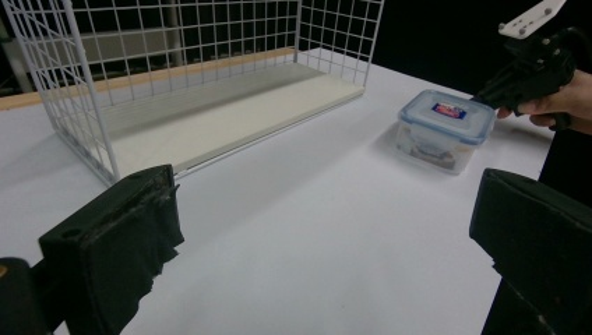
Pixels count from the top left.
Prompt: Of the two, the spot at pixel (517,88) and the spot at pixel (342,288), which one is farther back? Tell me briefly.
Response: The spot at pixel (517,88), I'd say.

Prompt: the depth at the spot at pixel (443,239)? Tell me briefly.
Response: Looks like 257 millimeters.

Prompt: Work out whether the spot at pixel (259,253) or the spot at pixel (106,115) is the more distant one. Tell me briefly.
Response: Farther: the spot at pixel (106,115)

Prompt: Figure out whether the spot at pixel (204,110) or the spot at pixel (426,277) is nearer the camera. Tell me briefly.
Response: The spot at pixel (426,277) is nearer the lens.

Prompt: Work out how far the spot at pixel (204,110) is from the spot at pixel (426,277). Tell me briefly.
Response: My estimate is 302 millimeters.

